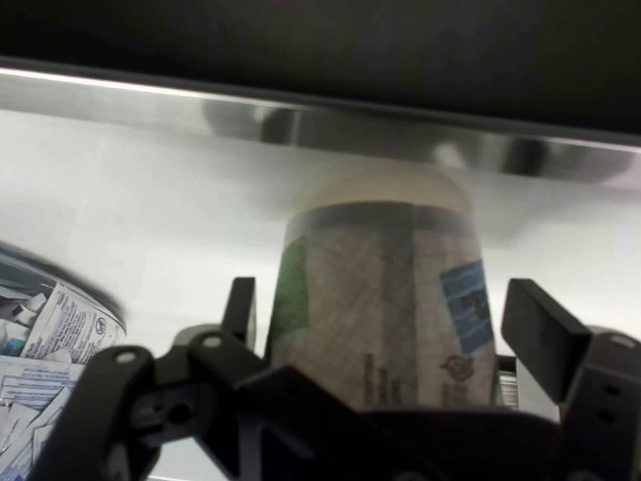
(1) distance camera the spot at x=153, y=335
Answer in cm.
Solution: 36.3cm
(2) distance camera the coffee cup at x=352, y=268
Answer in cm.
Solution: 13.7cm
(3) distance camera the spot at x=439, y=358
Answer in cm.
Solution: 12.5cm
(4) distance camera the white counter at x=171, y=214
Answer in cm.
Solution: 17.6cm
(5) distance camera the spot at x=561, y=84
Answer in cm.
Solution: 12.0cm
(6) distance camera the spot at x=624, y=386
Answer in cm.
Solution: 9.7cm
